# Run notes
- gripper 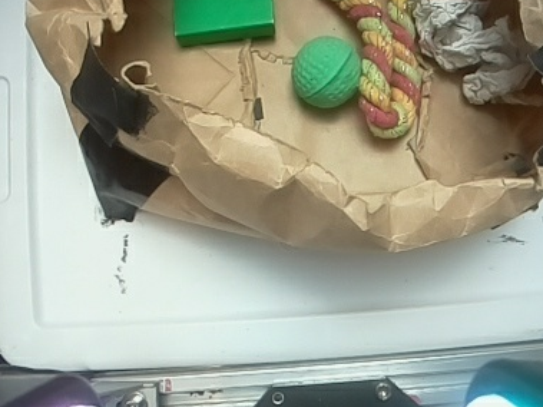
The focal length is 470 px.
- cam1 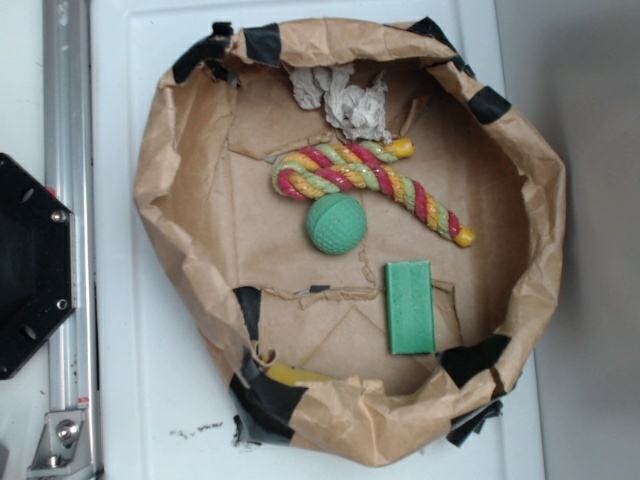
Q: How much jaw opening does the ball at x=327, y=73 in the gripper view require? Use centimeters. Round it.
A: That'd be about 4 cm.
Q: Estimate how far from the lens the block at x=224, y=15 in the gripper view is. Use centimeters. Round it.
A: I'd say 29 cm.
